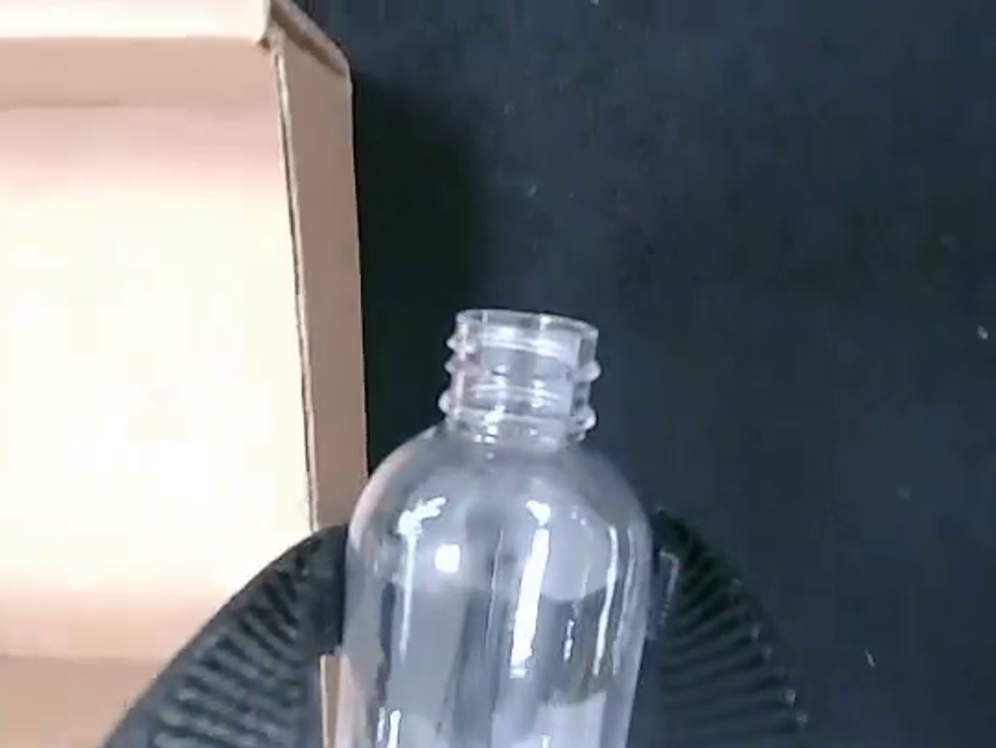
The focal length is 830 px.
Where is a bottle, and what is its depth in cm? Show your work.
Position in the image: (499, 548)
Endpoints: (346, 592), (647, 611)
Span in the image = √((647 − 346)² + (611 − 592)²) = 302 px
True span ≈ 4.3 cm
Depth = focal length × true span / span in the image = 830 × 4.3 / 302 = 11.8 cm
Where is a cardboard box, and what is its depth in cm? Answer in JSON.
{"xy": [144, 336], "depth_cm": 19.7}
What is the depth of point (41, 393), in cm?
20.4
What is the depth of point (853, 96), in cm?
16.7
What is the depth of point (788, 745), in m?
0.087
